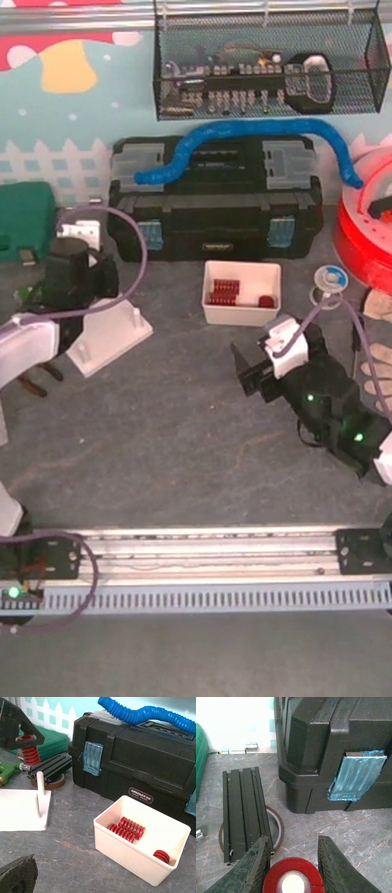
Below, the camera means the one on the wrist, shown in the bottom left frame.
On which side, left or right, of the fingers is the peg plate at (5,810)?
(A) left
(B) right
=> (A) left
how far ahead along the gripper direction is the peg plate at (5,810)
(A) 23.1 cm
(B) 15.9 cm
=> (A) 23.1 cm
